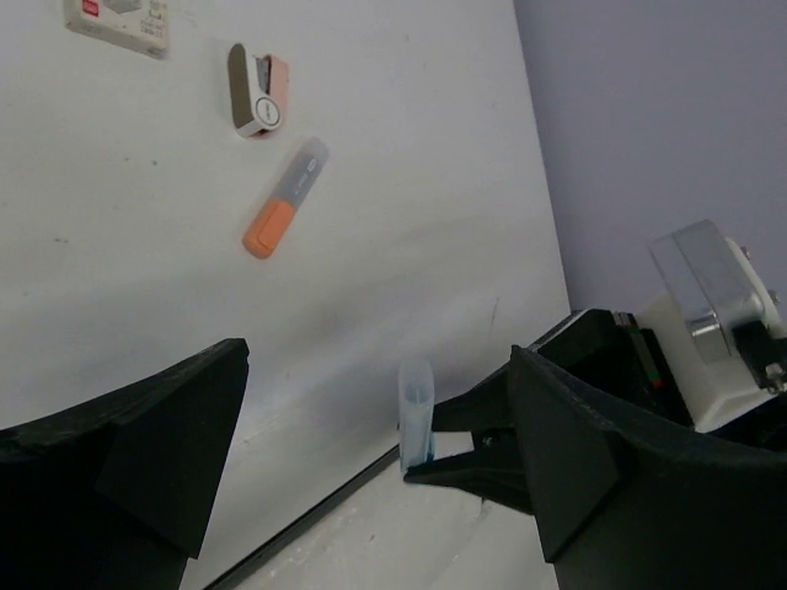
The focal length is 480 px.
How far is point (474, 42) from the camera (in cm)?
62.9
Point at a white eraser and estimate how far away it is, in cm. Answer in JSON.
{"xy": [135, 25], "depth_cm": 29.6}
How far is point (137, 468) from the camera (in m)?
0.09
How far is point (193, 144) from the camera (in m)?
0.34
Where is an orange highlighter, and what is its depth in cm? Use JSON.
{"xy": [263, 236], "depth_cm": 35.5}
